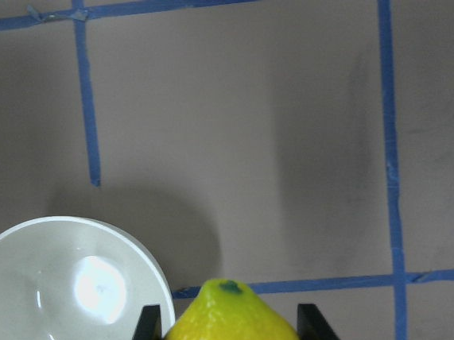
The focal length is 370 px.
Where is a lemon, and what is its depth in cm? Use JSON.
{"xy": [228, 338], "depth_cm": 12.3}
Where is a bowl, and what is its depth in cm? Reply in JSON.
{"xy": [57, 290], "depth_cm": 31.8}
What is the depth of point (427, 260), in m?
0.302
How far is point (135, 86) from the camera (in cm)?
30.4
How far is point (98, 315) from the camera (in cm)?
31.9
